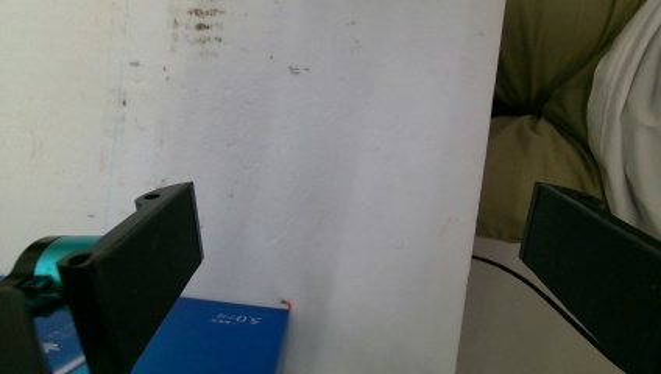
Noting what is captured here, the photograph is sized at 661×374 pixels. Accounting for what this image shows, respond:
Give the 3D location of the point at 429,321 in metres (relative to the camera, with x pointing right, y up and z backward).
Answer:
(0.080, -0.109, -0.274)

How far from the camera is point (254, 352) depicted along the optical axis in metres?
0.21

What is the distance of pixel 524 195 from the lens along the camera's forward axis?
0.39m

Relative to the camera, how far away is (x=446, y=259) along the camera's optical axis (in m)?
0.27

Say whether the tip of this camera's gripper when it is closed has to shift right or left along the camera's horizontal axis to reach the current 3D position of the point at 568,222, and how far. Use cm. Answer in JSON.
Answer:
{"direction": "right", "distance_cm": 5.0}

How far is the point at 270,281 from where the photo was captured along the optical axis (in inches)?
10.61

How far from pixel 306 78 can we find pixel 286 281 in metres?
0.16

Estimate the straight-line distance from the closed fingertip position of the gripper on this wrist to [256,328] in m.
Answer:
0.16

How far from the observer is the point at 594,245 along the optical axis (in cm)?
7.6

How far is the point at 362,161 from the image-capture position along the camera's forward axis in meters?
0.27

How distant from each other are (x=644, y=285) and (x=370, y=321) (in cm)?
22.8

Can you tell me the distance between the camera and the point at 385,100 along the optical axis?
0.27m

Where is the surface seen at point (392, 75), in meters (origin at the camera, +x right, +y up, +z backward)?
(0.049, 0.089, -0.268)

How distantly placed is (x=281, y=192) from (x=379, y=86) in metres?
0.11

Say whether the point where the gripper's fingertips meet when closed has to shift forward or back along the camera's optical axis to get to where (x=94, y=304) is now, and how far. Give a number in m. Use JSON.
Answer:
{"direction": "back", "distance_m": 0.055}

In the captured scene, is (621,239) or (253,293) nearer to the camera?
(621,239)

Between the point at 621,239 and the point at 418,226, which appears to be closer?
the point at 621,239

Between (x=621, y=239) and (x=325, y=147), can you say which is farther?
(x=325, y=147)

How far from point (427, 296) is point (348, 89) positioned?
0.584 feet

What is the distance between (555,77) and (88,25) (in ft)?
1.58

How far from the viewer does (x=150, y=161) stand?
0.869 ft

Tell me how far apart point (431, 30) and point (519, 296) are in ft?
3.16

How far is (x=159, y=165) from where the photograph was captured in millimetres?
265

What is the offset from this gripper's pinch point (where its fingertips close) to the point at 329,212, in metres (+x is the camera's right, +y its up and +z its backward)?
(-0.010, -0.013, -0.156)

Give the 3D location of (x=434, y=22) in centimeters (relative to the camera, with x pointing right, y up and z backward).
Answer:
(8.2, 13.1, -26.8)
